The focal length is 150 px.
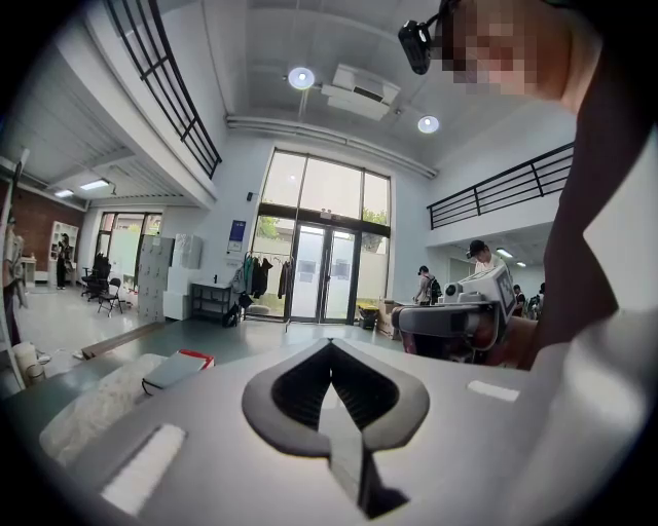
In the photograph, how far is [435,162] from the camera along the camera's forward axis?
381.2 cm

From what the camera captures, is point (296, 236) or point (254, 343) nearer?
point (254, 343)

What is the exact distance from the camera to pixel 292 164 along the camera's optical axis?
371.2 cm

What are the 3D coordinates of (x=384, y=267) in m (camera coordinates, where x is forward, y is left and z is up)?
(4.109, -1.526, -0.151)

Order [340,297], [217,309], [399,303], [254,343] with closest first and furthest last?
[254,343]
[217,309]
[399,303]
[340,297]

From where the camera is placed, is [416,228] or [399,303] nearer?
[399,303]

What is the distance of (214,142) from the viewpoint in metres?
2.589

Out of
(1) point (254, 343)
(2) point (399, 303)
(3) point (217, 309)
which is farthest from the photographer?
(2) point (399, 303)

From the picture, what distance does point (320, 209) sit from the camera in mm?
3786

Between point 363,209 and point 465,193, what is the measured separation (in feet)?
9.257

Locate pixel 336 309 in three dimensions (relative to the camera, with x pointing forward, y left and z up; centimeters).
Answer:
(371.9, -20.8, -117.5)

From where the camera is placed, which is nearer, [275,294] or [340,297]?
[275,294]

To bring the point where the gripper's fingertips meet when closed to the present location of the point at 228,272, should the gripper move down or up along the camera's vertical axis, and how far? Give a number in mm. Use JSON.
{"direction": "down", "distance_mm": 167}

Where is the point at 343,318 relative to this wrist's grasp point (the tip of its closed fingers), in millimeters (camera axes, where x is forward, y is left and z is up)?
(3627, -383, -1372)

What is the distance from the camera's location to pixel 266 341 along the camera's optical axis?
226.8cm

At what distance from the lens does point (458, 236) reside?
3198 millimetres

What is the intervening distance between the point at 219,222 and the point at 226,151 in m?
1.957

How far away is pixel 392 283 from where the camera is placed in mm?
3790

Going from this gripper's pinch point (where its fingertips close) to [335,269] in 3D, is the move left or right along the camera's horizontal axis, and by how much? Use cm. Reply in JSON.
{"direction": "right", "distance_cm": 17.4}

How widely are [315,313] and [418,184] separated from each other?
4.961 m

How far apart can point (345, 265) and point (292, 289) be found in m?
1.420

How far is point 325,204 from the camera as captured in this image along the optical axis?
3.830 meters

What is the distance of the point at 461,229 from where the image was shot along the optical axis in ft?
10.289

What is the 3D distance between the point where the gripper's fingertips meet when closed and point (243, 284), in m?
3.195

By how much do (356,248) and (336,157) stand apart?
8.582 feet

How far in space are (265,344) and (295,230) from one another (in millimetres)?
2478

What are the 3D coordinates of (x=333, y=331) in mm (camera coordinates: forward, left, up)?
(3196, -117, -1504)
